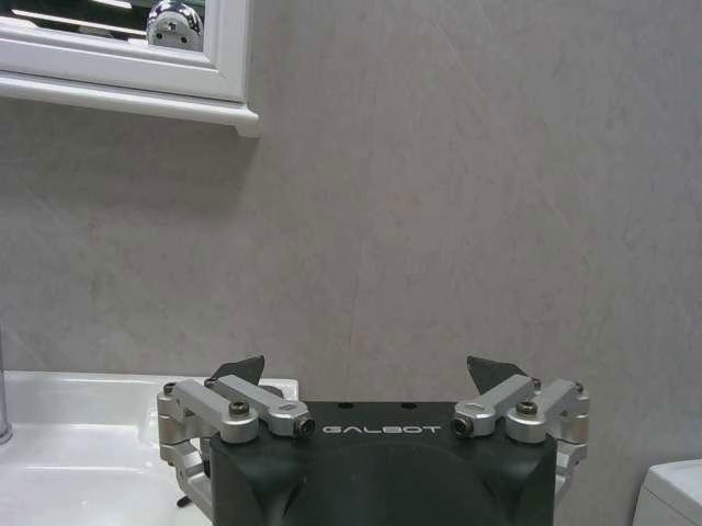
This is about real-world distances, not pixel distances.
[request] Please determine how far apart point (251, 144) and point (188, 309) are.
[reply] About 25.2 centimeters
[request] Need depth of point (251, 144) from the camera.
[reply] About 58.1 centimeters
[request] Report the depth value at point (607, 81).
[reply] About 62.7 centimeters
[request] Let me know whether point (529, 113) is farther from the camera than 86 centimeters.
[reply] No
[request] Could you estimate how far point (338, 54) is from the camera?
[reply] About 57.1 centimeters
